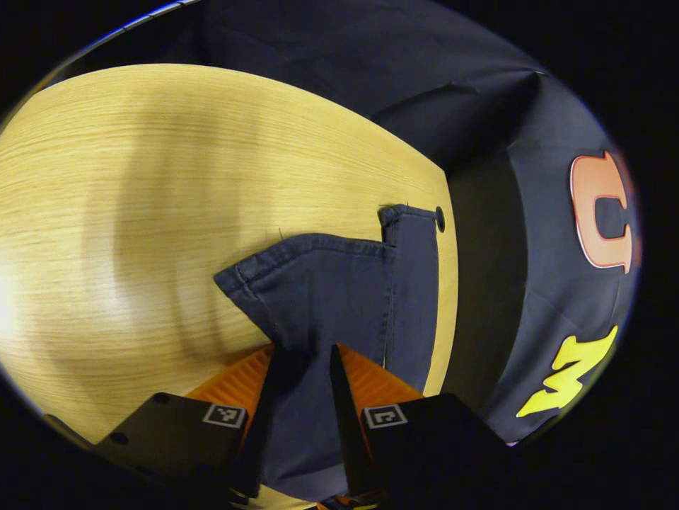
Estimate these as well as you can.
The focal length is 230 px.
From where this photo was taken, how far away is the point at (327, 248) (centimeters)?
I'd estimate 17.6 cm.
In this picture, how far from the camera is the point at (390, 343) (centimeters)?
The depth is 26.3 cm.
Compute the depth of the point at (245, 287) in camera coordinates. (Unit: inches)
It's about 5.0 in away.
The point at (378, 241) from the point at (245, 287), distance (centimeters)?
About 14.7 cm apart.
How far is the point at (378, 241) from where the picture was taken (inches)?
Roughly 9.1 in from the viewpoint.
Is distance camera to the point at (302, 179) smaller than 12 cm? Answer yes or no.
no
